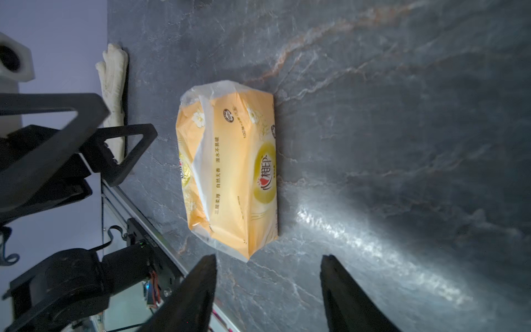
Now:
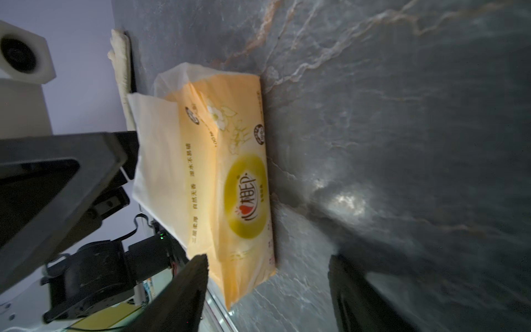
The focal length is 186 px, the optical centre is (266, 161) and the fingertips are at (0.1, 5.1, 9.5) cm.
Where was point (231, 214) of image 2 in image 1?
[255, 184]
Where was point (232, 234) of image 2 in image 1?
[254, 199]
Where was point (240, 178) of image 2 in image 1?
[262, 158]
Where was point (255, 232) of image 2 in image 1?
[269, 199]
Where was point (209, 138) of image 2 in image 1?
[240, 131]
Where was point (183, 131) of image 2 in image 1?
[216, 127]
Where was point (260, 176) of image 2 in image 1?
[273, 160]
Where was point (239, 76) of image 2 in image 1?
[262, 93]
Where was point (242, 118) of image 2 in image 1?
[265, 119]
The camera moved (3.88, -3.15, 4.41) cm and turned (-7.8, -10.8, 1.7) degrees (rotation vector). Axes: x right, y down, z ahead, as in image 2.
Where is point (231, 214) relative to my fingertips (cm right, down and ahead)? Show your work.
In image 1: (255, 184)
Lens distortion: small
Corrected for the turn = (255, 184) rotated by (7.8, 10.8, -1.7) degrees = (291, 158)
Shift in x = 291 - 231 = 60 px
Pixels from centre = 291 - 266 = 25 px
Depth = (focal length * move right - pixels from centre * move ahead) / shift = (186 * 3.88 - 25 * 4.41) / 60 = (721.68 - 110.25) / 60 = 611.43 / 60 = 10.2 cm
Right of the camera ≈ -1.9 cm
Down from the camera ≈ 2.7 cm
From the fingertips = (right, down, depth) - fingertips = (-1.9, 2.7, 10.2) - (0.1, 5.1, 9.5) = (-2.0, -2.4, 0.7) cm
Would the fingertips close on that exact spot? no
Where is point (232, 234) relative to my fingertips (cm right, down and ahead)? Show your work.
In image 1: (254, 199)
Lens distortion: small
Corrected for the turn = (254, 199) rotated by (7.8, 10.8, -1.7) degrees = (290, 173)
Shift in y = 173 - 234 = -61 px
Pixels from centre = 173 - 161 = 12 px
Depth = (focal length * move down - pixels from centre * move ahead) / shift = (186 * (-3.15) - 12 * 4.41) / (-61) = (-585.9 - 52.92) / (-61) = -638.82 / (-61) = 10.5 cm
Right of the camera ≈ -1.9 cm
Down from the camera ≈ 3.8 cm
From the fingertips = (right, down, depth) - fingertips = (-1.9, 3.8, 10.5) - (0.1, 5.1, 9.5) = (-2.0, -1.3, 1.0) cm
Would the fingertips close on that exact spot? maybe
